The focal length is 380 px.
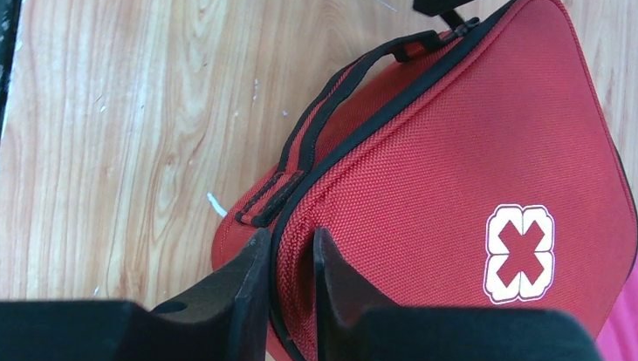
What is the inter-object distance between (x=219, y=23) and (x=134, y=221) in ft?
0.400

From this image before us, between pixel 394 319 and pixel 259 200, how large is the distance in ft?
0.455

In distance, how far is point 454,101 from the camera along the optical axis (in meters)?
0.179

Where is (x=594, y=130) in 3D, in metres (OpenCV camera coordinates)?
(0.173, -0.031, 0.240)

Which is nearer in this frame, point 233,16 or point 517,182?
point 517,182

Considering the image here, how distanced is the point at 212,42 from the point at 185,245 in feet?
0.384

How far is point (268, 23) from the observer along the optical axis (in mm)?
234

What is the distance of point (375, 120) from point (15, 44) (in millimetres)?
168

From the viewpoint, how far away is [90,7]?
0.604ft

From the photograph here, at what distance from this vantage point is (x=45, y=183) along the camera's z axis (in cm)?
17.3

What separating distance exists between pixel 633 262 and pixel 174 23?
0.342 m

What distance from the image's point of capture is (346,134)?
17.3 cm

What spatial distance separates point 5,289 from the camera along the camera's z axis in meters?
0.164

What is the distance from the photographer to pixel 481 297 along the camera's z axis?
7.39 inches

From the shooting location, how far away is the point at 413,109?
167mm

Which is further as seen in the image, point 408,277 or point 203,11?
point 203,11

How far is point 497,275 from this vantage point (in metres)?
0.193

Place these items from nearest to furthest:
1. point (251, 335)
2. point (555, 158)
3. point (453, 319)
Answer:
point (453, 319) → point (251, 335) → point (555, 158)

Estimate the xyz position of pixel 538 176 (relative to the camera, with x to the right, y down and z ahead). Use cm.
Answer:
(12.2, -0.2, 21.1)

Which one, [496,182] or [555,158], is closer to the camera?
[496,182]

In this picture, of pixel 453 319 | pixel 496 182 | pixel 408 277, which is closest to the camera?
pixel 453 319

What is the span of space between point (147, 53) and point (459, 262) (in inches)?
7.56

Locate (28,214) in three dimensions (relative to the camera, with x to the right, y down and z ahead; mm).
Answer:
(-135, 16, 169)
